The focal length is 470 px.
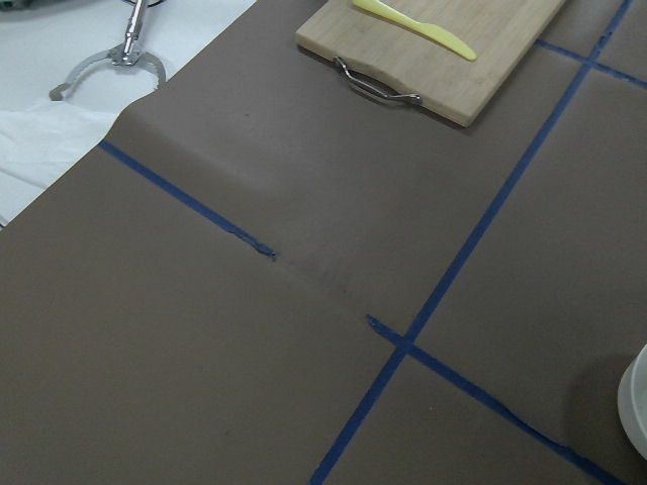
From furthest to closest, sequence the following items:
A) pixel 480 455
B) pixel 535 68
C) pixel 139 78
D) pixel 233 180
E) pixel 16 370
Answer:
pixel 139 78, pixel 535 68, pixel 233 180, pixel 16 370, pixel 480 455

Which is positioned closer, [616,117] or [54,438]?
[54,438]

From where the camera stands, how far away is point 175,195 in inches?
19.04

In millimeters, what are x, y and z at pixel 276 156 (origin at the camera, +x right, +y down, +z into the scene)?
(-50, -95, 500)

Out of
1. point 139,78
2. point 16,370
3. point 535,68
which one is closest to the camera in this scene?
point 16,370

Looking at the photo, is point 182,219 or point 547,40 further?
point 547,40

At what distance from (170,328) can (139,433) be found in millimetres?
89

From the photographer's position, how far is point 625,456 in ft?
1.18

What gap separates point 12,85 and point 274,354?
635mm

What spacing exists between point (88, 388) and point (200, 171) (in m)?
0.23

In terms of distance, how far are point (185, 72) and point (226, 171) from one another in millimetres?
158

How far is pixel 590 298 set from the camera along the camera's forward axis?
1.362ft

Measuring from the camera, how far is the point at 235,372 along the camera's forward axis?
0.40 metres

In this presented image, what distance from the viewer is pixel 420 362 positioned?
0.40m

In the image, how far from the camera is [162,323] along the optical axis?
423 millimetres

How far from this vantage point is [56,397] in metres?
0.40

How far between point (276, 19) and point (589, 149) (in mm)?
398

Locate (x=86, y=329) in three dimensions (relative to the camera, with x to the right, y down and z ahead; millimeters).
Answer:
(-214, 76, 423)

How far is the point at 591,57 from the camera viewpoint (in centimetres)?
54.3

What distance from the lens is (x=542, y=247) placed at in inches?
17.31

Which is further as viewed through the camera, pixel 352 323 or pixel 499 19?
pixel 499 19

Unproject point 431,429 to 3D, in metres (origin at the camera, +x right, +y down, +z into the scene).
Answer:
(0.085, 0.147, 0.374)
